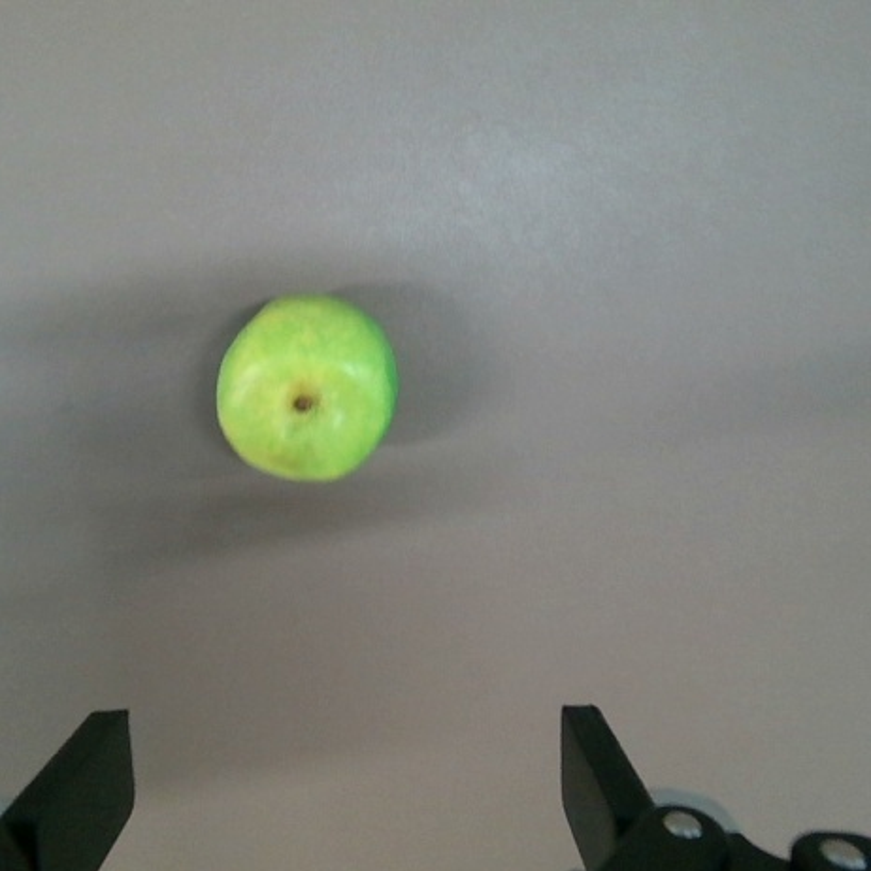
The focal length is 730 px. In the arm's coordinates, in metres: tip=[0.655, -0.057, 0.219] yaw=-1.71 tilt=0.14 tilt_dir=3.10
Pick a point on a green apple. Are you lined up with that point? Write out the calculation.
Green apple: pixel (308, 376)
Going straight down, the gripper lands at: (362, 465)
Error right in the picture ≈ -0.020 m
Error up in the picture ≈ 0.056 m
Picture right, in the arm's axes = (cos(yaw), sin(yaw)) = (cos(-1.71), sin(-1.71)) = (-0.139, -0.990)
Picture up, in the arm's axes = (-sin(yaw), cos(yaw)) = (0.990, -0.139)
Move = error right · picture right + error up · picture up = -0.020 · (-0.139, -0.990) + 0.056 · (0.990, -0.139) = (0.058, 0.012) m
Target = tip + move = (0.655, -0.057) + (0.058, 0.012) = (0.713, -0.045) m
Distance to move = √(0.058² + 0.012²) = 0.059 m
Lined up (within 0.02 m)? 0.059 ≥ 0.02, so no
